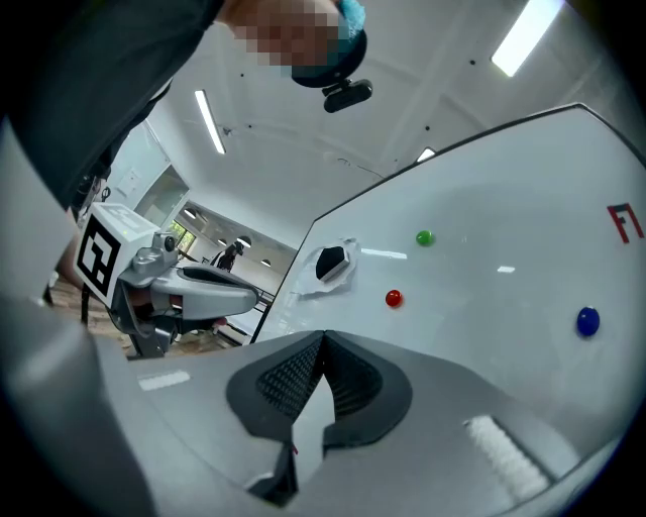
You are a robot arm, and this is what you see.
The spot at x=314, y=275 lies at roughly 52 centimeters from the camera.
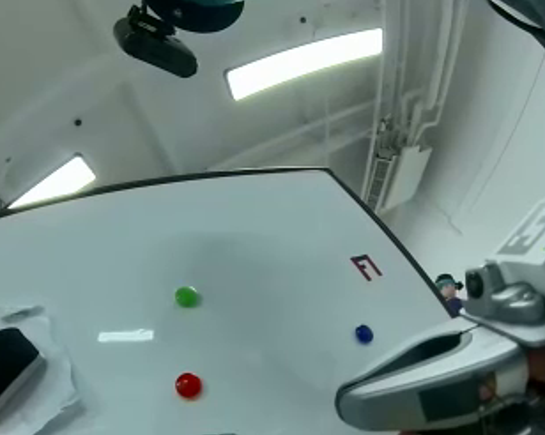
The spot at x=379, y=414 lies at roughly 12 centimeters from the camera.
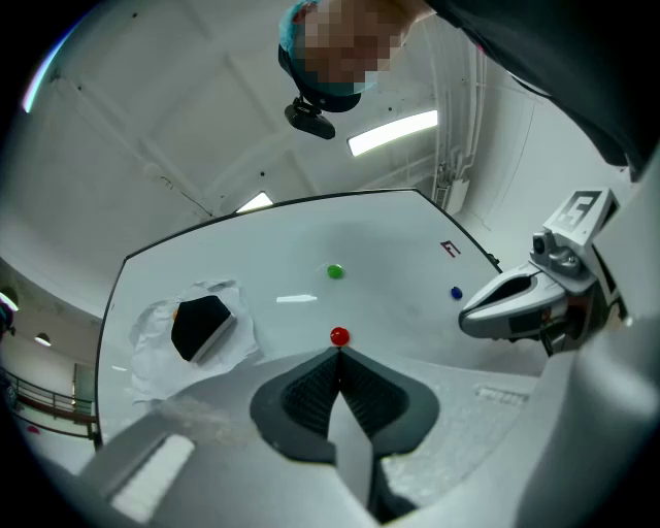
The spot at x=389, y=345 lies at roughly 23 centimeters from the camera.
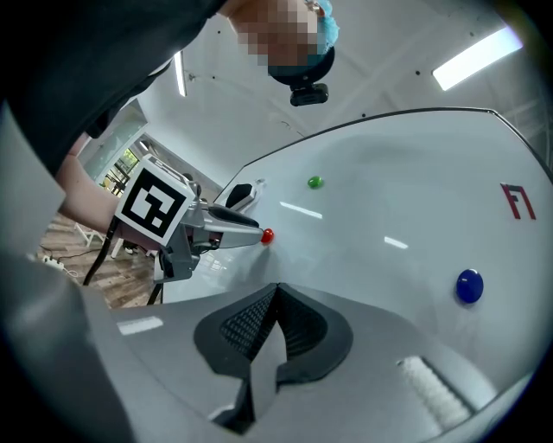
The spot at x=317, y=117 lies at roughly 200 centimeters from the camera.
